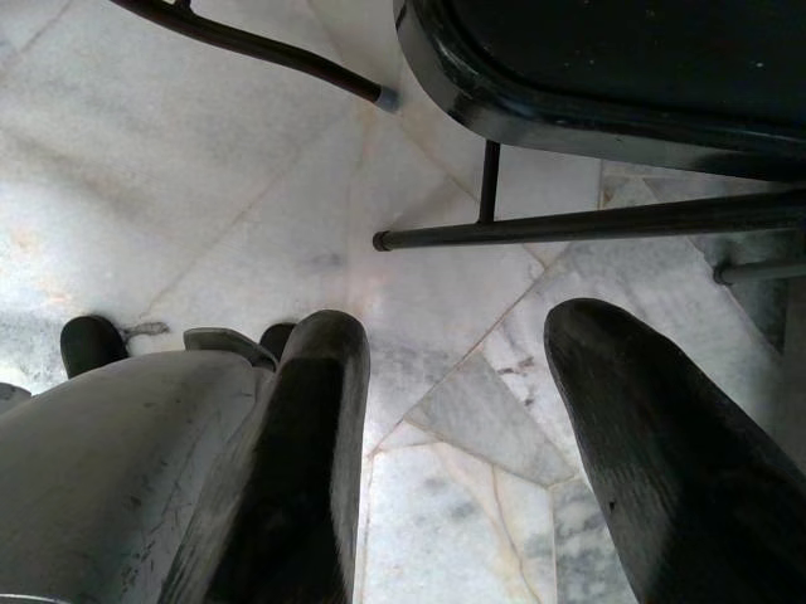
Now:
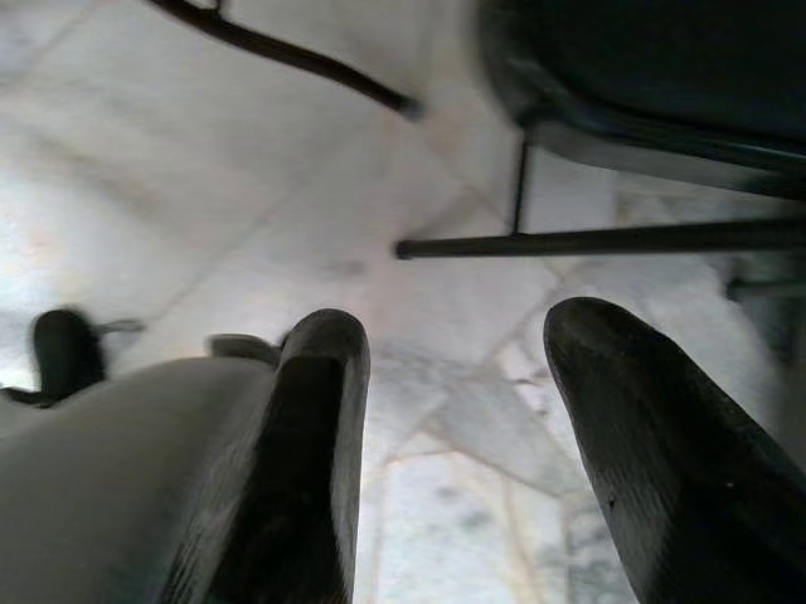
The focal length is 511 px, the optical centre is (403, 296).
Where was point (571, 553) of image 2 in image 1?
[560, 542]
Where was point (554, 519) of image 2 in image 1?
[543, 508]
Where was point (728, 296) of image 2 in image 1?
[717, 280]
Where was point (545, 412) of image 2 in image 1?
[531, 401]
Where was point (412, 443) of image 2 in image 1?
[397, 434]
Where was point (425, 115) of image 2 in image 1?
[402, 104]
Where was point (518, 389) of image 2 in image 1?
[503, 379]
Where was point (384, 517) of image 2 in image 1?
[372, 509]
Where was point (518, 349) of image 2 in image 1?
[502, 338]
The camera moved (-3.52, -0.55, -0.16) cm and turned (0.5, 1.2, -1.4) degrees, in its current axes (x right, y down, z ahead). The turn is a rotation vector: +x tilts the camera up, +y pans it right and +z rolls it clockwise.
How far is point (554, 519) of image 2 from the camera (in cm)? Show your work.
Same point in image 1: (543, 508)
Lens distortion: small
Corrected for the turn = (543, 508) rotated by (-0.5, -1.2, 1.4) degrees = (527, 515)
Disparity in x = 527 - 554 = -27 px
Pixels from centre = 527 - 403 = 124 px
Depth = (focal length · move right - pixels from centre · move ahead) / disparity = (511 · (-3.52) - 124 · (-0.16)) / (-27) = (-1798.72 - (-19.84)) / (-27) = -1778.88 / (-27) = 65.9 cm
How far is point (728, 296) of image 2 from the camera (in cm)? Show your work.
Same point in image 1: (717, 280)
Lens distortion: small
Corrected for the turn = (717, 280) rotated by (-0.5, -1.2, 1.4) degrees = (703, 292)
Disparity in x = 703 - 728 = -25 px
Pixels from centre = 703 - 403 = 300 px
Depth = (focal length · move right - pixels from centre · move ahead) / disparity = (511 · (-3.52) - 300 · (-0.16)) / (-25) = (-1798.72 - (-48)) / (-25) = -1750.72 / (-25) = 70.0 cm
